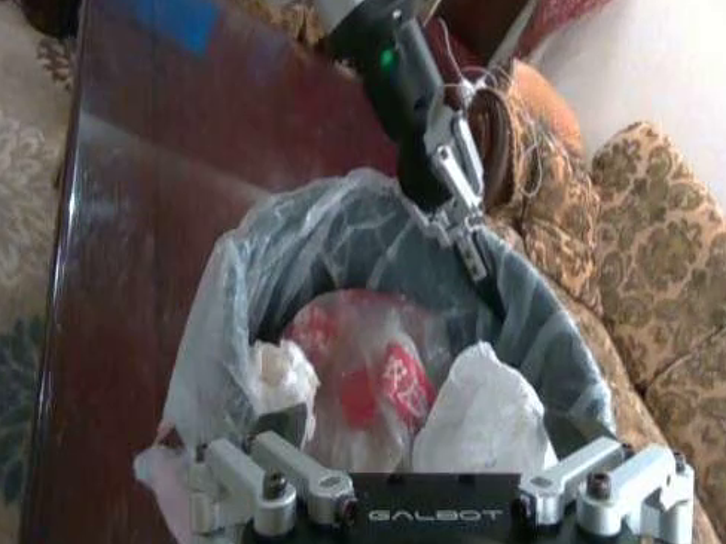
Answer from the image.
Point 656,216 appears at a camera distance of 181.3 cm.
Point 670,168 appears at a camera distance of 183.1 cm.
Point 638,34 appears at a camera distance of 231.7 cm.
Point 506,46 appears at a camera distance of 303.7 cm.
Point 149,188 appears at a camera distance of 69.1 cm.
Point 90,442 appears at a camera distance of 47.6 cm.
